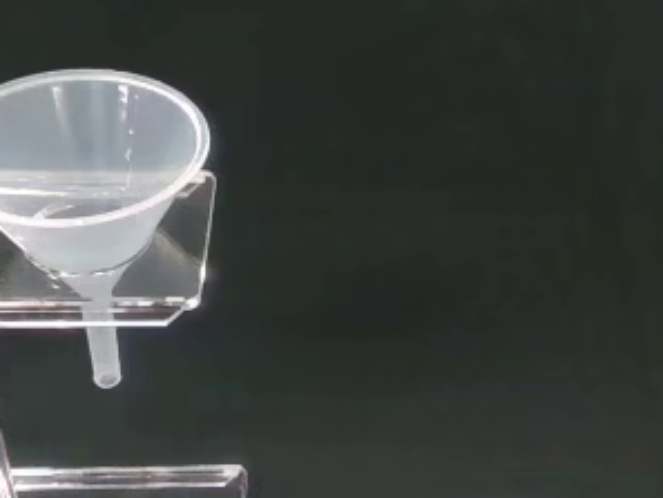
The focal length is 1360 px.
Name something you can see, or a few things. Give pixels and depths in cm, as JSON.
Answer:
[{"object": "funnel", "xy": [72, 173], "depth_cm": 50.4}]

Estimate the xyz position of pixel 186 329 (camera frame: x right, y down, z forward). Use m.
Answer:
(-0.076, 0.042, 0.717)

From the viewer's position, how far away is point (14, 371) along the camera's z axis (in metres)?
0.697

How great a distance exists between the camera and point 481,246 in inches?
30.11

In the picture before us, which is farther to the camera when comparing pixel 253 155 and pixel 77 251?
pixel 253 155

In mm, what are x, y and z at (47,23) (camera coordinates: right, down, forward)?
(-194, -155, 954)

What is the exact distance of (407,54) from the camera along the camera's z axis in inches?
36.25

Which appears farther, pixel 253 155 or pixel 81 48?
pixel 81 48

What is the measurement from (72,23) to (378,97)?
0.745 ft

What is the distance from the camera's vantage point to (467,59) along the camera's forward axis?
91.5cm

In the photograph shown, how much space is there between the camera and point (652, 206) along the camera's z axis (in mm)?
791

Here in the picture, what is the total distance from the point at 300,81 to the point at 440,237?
18.3 centimetres

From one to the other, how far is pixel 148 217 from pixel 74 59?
1.624ft

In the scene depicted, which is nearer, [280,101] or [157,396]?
[157,396]

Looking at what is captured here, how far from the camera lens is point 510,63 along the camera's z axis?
0.909 m

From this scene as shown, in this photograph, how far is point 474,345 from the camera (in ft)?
2.309

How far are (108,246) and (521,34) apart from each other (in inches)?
21.36

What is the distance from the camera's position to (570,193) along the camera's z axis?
80.1 centimetres
